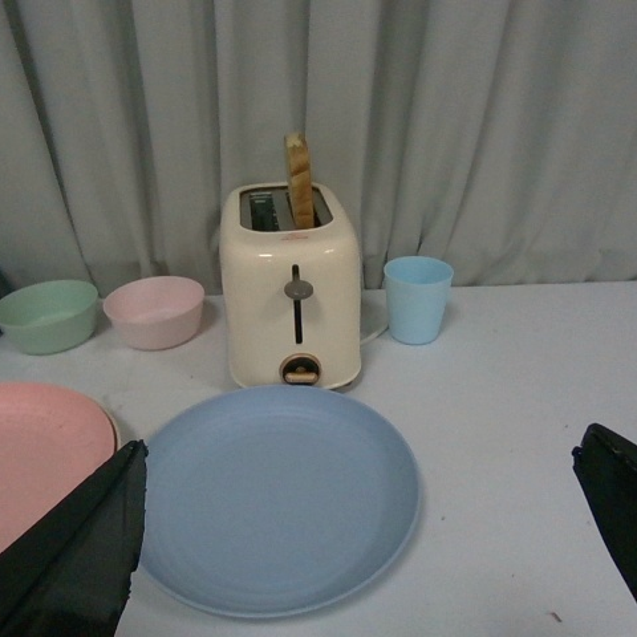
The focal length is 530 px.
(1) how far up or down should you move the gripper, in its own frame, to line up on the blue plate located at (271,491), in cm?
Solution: down: 26.1cm
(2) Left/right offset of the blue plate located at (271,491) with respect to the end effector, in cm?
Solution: left: 3.0cm
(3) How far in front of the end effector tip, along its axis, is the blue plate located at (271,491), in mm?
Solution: ~226mm
